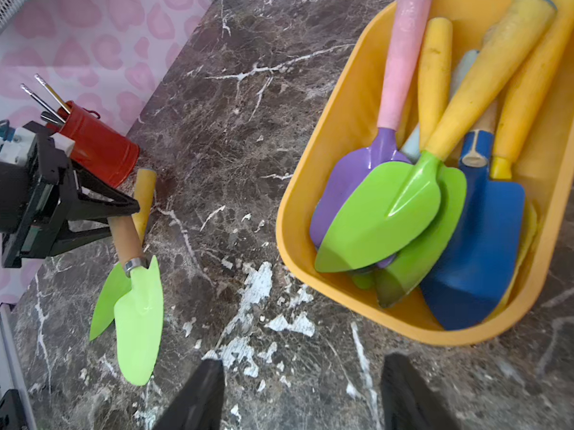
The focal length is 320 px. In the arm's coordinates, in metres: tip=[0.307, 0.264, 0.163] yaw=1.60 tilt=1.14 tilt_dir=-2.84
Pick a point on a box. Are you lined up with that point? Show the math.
Box: pixel (357, 105)
Where the gripper would land, going straight down: (420, 407)
Error right in the picture: about 0.002 m
Error up in the picture: about 0.208 m
Picture right, in the arm's axes = (cos(yaw), sin(yaw)) = (cos(1.60), sin(1.60)) = (-0.029, 1.000)
Picture up, in the arm's axes = (-sin(yaw), cos(yaw)) = (-1.000, -0.029)
Move = error right * picture right + error up * picture up = 0.002 * (-0.029, 1.000) + 0.208 * (-1.000, -0.029) = (-0.208, -0.004) m
Goal = tip + move = (0.307, 0.264) + (-0.208, -0.004) = (0.099, 0.260) m
Length of the move = sqrt((-0.208)^2 + (-0.004)^2) = 0.208 m
Lined up (within 0.02 m)? 0.208 >= 0.02, so no
